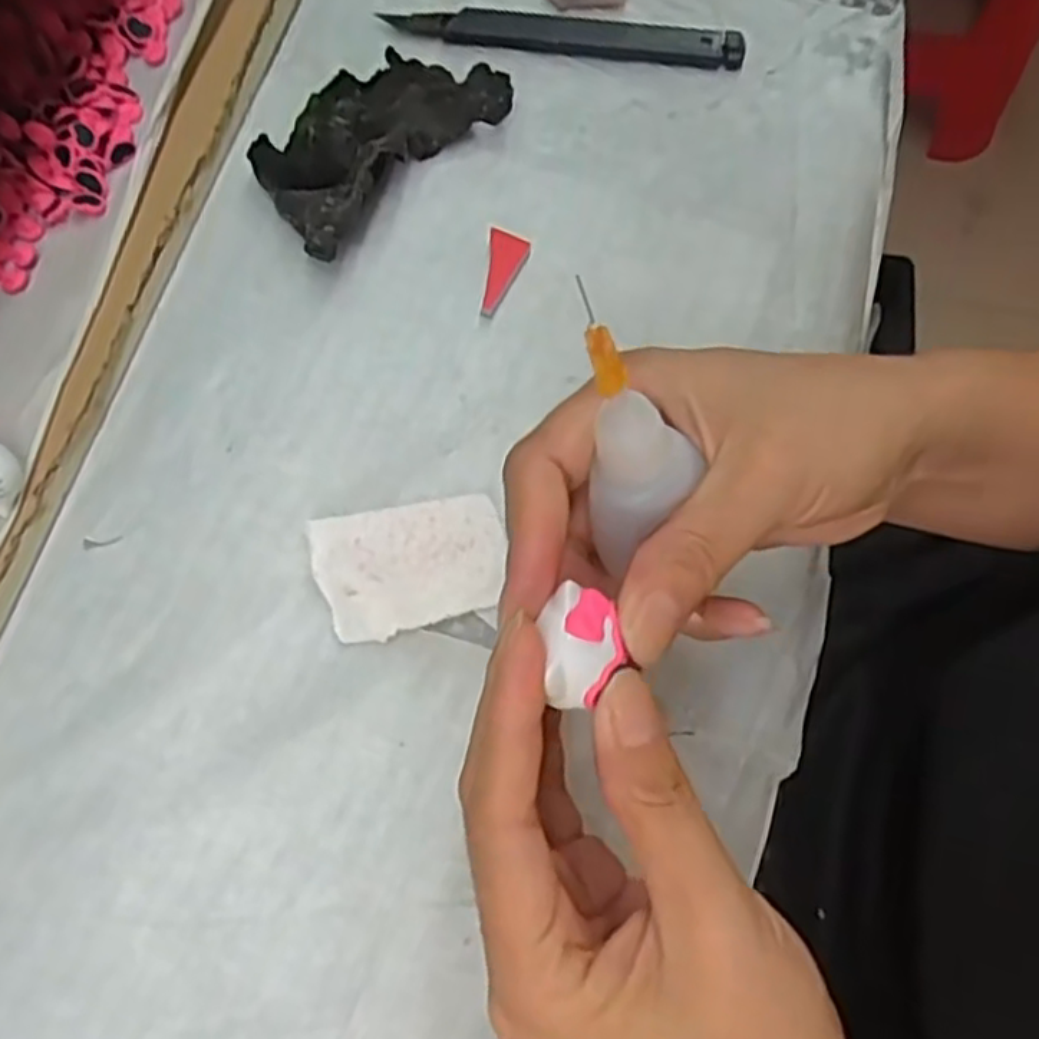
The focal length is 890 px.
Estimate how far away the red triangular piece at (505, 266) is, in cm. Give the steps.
Edge pixels: (498, 227), (488, 318)
True size ≈ 3.4 cm
Apparent size = √((498 - 488)² + (318 - 227)²) = 92 px
Depth = focal length × true size / apparent size = 890 × 3.4 / 92 = 32.9 cm
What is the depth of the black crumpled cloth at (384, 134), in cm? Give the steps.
Edge pixels: (304, 244), (509, 76)
True size ≈ 10.2 cm
Apparent size = √((509 - 304)² + (244 - 76)²) = 265 px
Depth = focal length × true size / apparent size = 890 × 10.2 / 265 = 34.3 cm
